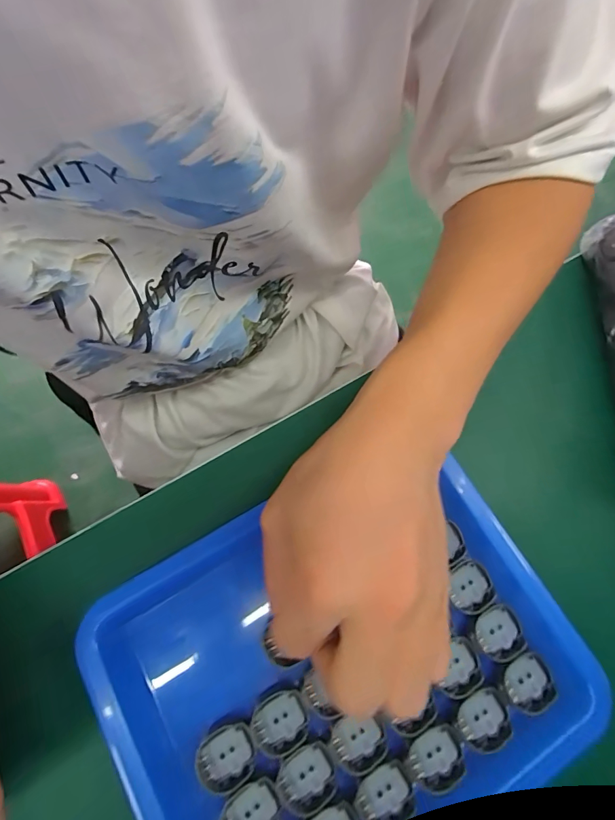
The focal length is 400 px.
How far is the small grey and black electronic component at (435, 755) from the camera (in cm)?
19.8
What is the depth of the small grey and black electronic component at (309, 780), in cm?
19.5
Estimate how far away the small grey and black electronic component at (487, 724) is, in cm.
20.5
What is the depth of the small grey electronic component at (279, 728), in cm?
20.4
